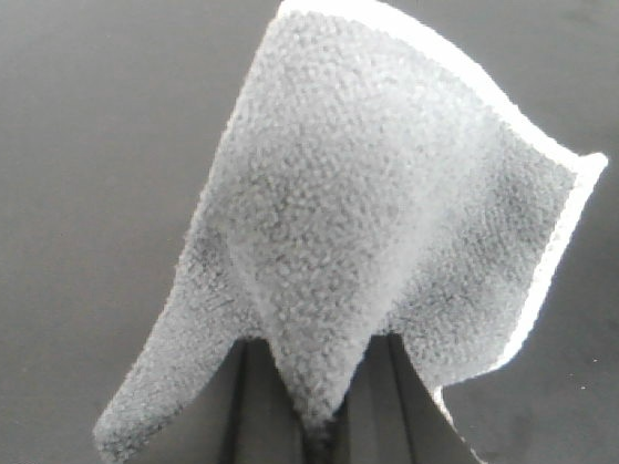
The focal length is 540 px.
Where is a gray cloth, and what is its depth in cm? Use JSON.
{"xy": [383, 210], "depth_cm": 10.6}
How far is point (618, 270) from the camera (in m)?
0.423
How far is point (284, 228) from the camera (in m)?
0.106
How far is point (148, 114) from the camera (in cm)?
47.3
